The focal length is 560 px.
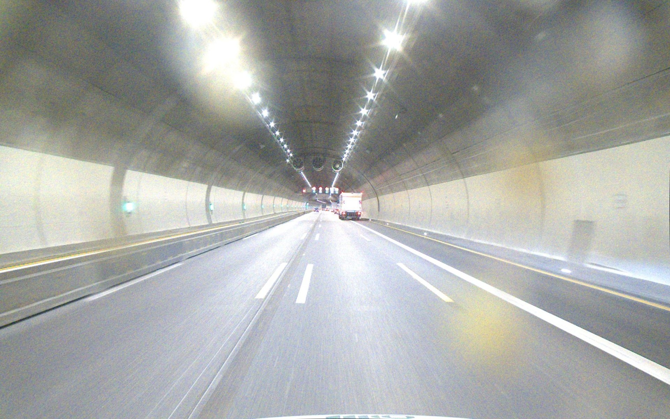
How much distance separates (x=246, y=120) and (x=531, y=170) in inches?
901

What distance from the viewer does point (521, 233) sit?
20.9 m

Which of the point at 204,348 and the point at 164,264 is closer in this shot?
the point at 204,348

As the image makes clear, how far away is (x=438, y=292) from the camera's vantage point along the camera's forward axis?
10.5 meters

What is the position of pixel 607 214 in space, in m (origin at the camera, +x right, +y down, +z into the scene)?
(7.00, 0.20, 14.80)

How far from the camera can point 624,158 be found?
538 inches

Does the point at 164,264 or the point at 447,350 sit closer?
the point at 447,350

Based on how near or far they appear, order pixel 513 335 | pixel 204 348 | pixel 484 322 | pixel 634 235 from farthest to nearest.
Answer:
pixel 634 235
pixel 484 322
pixel 513 335
pixel 204 348

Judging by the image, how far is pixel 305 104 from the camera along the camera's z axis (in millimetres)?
37787

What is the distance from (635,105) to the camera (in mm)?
12431

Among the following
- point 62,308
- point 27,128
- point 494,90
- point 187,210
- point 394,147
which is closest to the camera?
point 62,308

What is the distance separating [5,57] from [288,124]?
3265 centimetres

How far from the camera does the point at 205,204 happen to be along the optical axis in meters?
44.4

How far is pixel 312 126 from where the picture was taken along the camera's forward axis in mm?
48116

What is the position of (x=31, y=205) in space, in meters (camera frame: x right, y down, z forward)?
(-9.94, -0.02, 18.13)

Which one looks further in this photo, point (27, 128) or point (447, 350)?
point (27, 128)

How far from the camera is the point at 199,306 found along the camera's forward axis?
8588mm

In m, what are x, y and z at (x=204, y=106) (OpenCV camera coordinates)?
(-7.13, -5.01, 29.62)

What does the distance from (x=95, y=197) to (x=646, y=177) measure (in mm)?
19914

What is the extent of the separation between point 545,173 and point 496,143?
12.5ft

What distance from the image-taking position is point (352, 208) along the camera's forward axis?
71.6 metres

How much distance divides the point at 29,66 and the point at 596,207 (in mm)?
15892

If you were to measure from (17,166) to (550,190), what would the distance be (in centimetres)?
1676
